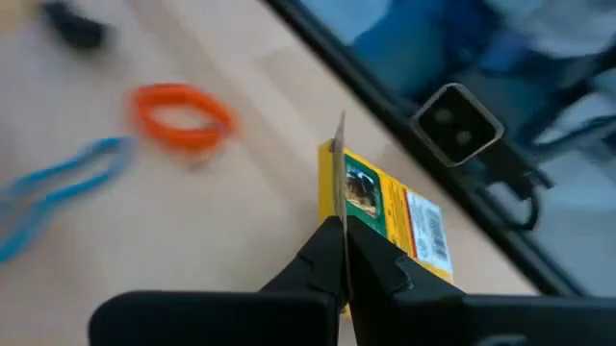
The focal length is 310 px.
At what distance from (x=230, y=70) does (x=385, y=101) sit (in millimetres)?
113

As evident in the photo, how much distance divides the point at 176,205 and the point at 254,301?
14.4 cm

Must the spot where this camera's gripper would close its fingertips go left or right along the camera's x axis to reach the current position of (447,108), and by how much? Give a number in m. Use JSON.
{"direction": "right", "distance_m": 0.073}

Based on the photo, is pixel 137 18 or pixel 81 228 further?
pixel 137 18

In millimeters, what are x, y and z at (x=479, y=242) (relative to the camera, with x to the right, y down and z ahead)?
(110, 43, 201)

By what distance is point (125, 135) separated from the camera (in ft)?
0.570

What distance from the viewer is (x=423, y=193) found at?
207 millimetres

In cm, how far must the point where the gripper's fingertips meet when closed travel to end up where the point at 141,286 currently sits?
10.0

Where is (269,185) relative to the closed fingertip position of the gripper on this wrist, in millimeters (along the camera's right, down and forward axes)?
(-34, -14, 72)

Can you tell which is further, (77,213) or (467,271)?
(467,271)

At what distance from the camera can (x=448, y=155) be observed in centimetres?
20.1

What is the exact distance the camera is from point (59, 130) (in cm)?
16.6

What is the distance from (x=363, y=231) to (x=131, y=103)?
164 mm

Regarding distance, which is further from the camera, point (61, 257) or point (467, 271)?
point (467, 271)

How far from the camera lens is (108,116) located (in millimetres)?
176

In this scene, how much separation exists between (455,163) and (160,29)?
0.219 meters

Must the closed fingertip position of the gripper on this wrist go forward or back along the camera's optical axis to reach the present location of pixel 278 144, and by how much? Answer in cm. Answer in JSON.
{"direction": "forward", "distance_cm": 8.6}

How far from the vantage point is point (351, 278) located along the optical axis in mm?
87

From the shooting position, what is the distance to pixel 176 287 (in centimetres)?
14.7

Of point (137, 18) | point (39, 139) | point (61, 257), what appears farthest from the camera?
point (137, 18)

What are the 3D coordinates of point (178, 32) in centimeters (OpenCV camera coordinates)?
(-9.2, -10.1, 21.6)

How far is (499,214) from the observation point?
211mm

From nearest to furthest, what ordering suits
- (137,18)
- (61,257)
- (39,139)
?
(61,257)
(39,139)
(137,18)

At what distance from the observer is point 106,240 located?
148 mm

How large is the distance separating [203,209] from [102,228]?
47 mm

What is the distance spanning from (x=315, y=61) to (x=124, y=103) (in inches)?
5.24

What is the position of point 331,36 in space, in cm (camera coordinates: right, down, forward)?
(1.7, -11.3, 24.9)
